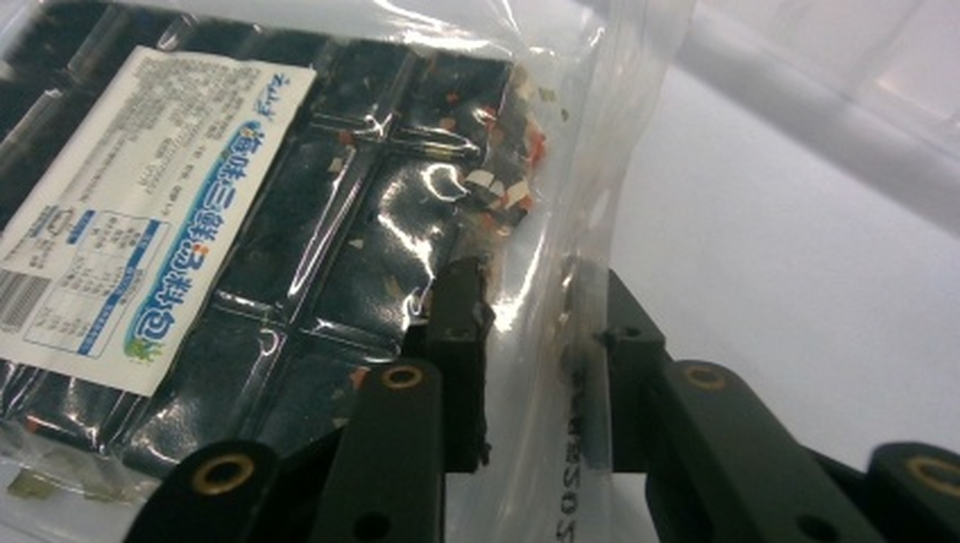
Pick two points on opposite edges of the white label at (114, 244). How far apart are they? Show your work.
Real span: about 9.4 cm
Endpoints: (52, 369), (209, 55)
Apparent span = sqrt((209 - 52)^2 + (369 - 55)^2) = 351 px
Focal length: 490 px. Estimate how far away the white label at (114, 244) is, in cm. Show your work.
Distance = focal length * real span / apparent span = 490 * 9.4 / 351 = 13.1 cm
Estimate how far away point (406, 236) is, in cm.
11.4
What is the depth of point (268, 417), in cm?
10.0
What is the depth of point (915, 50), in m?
0.144
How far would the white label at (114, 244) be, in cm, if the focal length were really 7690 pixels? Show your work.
Distance = focal length * real span / apparent span = 7690 * 9.4 / 351 = 205.9 cm
